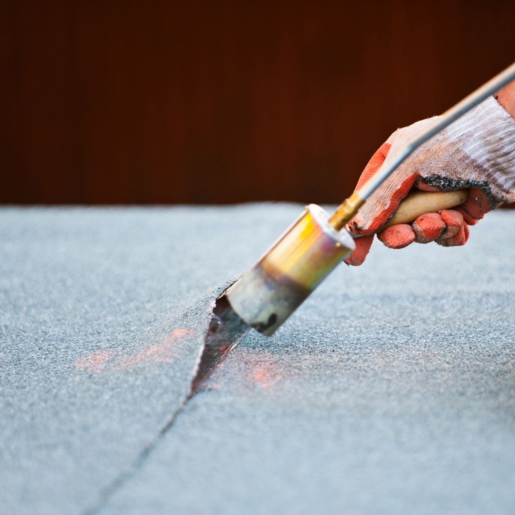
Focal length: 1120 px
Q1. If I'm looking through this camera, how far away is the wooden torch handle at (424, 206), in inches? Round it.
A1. 38 inches

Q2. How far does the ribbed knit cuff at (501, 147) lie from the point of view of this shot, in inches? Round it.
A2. 37 inches

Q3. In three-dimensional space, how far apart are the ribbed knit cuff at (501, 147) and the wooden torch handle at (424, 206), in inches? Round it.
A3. 3 inches

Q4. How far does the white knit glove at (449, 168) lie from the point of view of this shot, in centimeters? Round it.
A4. 95 centimeters

